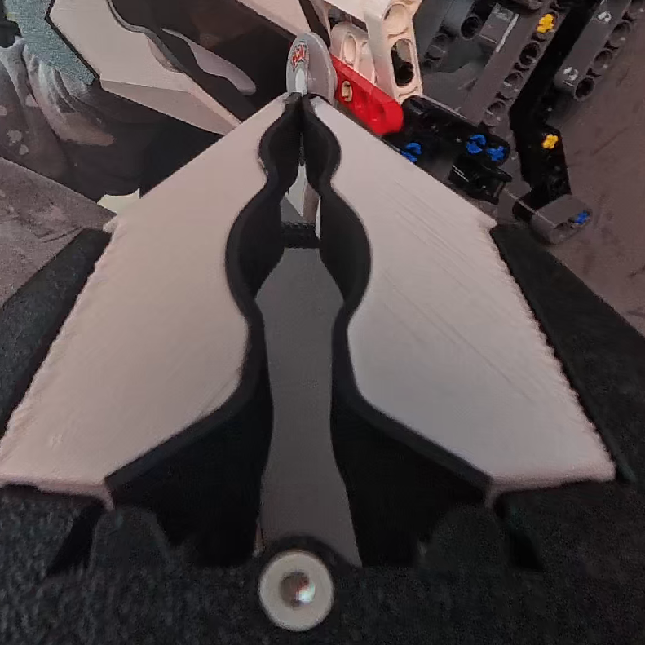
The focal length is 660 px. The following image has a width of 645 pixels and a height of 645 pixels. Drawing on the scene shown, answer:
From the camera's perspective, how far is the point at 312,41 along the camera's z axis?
14.3 centimetres

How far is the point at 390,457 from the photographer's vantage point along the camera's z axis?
0.247ft

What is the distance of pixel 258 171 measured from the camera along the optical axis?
105 mm

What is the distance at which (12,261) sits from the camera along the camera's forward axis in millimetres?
341

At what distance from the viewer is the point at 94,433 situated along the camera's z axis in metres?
0.071

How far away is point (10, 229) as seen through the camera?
1.158ft

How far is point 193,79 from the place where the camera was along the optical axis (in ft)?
0.559

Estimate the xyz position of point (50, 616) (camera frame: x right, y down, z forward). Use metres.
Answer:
(-0.021, 0.021, 0.056)

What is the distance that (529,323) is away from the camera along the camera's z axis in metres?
0.084

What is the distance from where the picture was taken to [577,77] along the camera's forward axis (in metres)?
0.163
